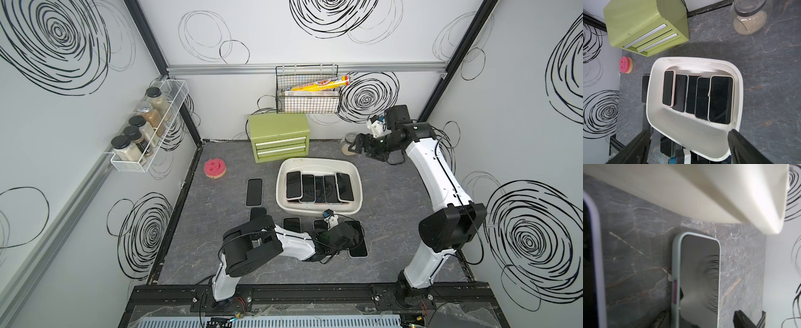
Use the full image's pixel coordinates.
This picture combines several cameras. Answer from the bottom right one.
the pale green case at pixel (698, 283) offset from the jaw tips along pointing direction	2.8 cm
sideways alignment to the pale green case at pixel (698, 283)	0.3 cm to the left
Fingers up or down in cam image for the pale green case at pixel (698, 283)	up
